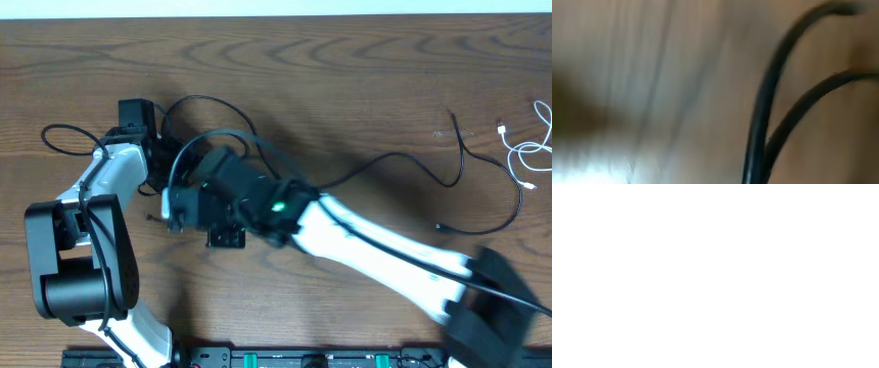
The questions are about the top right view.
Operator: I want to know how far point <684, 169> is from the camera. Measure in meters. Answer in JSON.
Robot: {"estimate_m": 0.174}
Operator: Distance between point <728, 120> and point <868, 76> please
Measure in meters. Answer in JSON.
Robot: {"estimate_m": 0.078}
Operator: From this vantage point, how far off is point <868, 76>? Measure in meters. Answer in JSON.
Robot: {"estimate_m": 0.175}
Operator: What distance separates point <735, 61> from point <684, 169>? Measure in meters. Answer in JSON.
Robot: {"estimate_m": 0.064}
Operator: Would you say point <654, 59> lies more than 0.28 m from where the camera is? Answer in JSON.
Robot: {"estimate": false}
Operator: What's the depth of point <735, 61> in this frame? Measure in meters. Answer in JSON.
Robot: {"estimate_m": 0.185}
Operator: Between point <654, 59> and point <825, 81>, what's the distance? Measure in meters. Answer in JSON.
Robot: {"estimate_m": 0.094}
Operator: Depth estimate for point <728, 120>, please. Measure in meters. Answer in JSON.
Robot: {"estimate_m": 0.178}
